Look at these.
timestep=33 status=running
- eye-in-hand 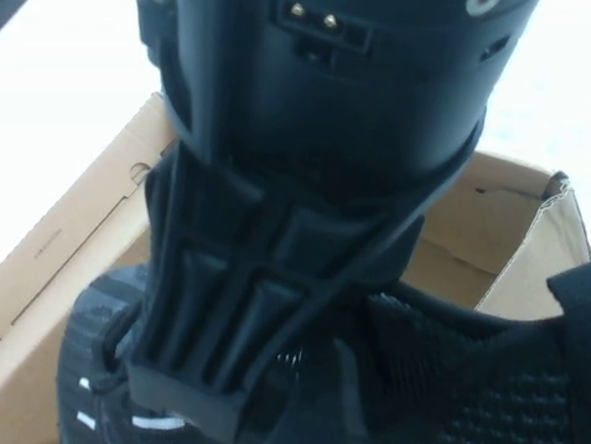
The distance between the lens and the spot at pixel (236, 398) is 0.123 m.
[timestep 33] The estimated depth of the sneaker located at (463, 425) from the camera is 0.140 m.
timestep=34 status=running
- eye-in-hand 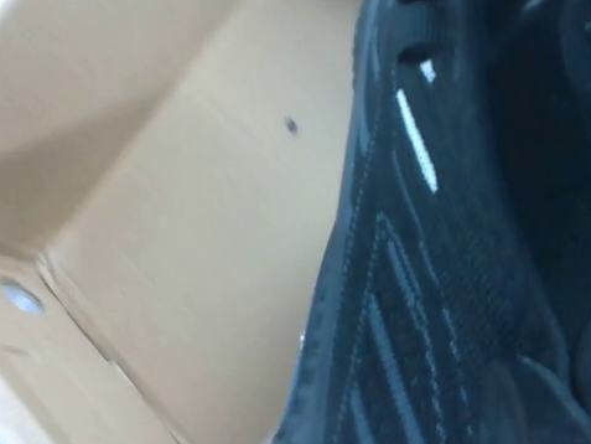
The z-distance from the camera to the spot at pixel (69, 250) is 0.450 m.
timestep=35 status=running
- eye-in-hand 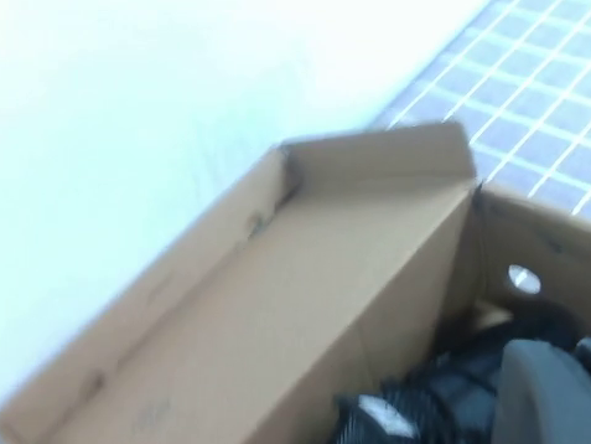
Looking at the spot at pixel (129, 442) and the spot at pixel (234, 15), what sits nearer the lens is the spot at pixel (129, 442).
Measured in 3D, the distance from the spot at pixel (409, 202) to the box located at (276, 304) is 0.117 m.
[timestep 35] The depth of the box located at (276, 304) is 0.514 m.
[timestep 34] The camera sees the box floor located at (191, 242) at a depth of 0.424 m.
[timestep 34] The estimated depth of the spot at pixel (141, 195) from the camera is 0.441 m.
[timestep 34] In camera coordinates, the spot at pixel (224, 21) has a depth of 0.440 m.
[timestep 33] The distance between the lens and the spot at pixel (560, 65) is 0.567 m.
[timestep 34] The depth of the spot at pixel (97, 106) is 0.411 m.
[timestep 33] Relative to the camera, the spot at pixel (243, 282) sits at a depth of 0.131 m.
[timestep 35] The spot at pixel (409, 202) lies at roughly 0.528 m from the camera.
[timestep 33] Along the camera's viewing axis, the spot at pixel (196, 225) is 0.134 m out.
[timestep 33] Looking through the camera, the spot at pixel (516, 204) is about 0.382 m away.
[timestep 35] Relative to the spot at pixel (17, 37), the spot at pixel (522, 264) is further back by 0.084 m.
